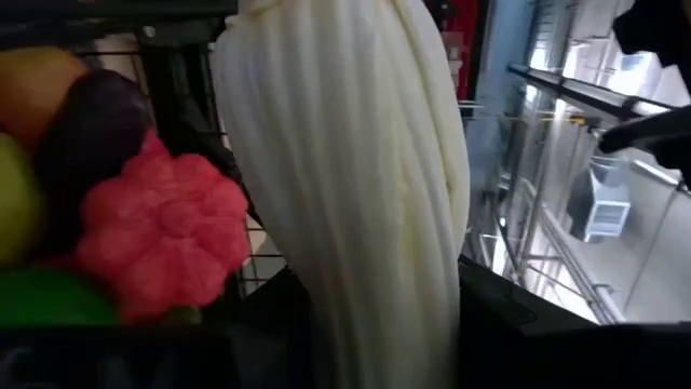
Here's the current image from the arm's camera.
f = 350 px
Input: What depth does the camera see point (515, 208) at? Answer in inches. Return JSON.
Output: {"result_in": 181.1}
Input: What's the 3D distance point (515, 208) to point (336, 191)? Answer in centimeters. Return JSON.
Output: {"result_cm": 504.5}
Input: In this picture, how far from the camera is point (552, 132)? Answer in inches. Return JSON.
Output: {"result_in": 155.8}
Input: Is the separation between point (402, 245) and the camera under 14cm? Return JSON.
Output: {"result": true}
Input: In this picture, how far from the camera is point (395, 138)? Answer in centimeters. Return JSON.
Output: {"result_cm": 7.0}
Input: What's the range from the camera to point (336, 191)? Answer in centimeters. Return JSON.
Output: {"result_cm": 7.1}
